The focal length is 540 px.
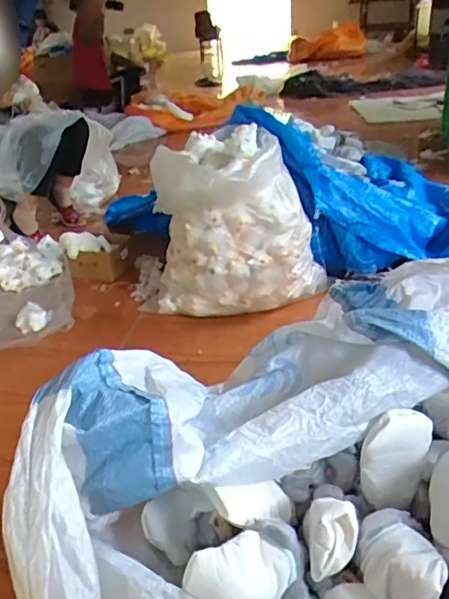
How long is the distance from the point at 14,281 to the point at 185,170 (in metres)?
0.71

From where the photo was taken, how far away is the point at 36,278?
1.74m

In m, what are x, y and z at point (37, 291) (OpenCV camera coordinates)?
(-0.557, -0.023, 1.611)

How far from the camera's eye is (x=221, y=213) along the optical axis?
1.32 metres

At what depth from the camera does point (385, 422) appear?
31.45 inches

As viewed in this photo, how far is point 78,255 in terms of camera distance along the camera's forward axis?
1.68m

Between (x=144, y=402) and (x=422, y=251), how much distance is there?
1.12 m

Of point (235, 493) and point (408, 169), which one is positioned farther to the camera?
point (408, 169)

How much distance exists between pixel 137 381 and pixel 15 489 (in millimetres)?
254

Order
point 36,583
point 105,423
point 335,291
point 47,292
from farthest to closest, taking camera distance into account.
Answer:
1. point 47,292
2. point 335,291
3. point 105,423
4. point 36,583

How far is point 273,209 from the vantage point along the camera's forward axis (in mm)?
1358

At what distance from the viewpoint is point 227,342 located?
4.669 feet

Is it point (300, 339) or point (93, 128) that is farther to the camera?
point (93, 128)

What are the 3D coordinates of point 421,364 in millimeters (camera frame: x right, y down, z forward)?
(303, 99, 838)

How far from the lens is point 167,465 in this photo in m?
0.70

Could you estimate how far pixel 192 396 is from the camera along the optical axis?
2.661ft

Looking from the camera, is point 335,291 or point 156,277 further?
point 156,277

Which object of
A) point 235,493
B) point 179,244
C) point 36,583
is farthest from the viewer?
point 179,244

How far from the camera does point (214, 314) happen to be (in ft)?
4.76

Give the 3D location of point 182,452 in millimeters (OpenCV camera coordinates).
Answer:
(-55, 202, 715)

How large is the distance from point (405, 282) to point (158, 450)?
21.22 inches

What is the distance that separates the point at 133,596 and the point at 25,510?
0.18 metres

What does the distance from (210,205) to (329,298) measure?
1.292 ft
